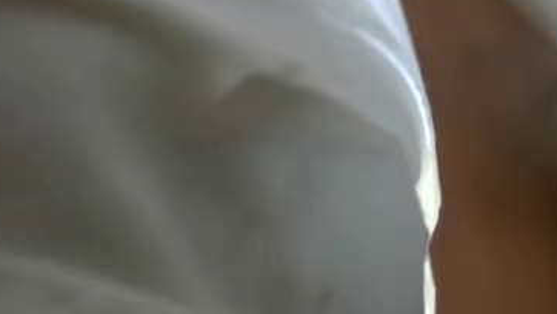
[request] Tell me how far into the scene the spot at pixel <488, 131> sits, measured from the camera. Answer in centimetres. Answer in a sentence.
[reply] It's 41.4 centimeters away.
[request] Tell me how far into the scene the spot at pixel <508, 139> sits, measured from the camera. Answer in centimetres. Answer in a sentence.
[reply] It's 43.5 centimeters away.
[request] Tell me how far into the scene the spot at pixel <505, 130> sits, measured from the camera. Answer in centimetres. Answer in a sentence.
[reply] It's 43.3 centimeters away.
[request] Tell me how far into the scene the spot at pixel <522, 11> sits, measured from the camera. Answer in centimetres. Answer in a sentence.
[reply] It's 47.6 centimeters away.
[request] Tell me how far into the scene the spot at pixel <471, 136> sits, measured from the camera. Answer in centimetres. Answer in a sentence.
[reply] It's 39.7 centimeters away.
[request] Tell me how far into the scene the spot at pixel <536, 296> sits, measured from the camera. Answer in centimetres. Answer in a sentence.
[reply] It's 43.8 centimeters away.
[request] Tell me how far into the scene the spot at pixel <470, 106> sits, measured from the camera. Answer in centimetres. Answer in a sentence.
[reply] It's 40.0 centimeters away.
